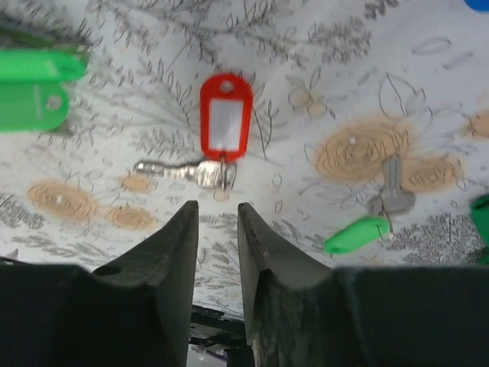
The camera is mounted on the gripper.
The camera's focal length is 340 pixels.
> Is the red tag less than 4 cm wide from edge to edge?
yes
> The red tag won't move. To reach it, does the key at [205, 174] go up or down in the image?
up
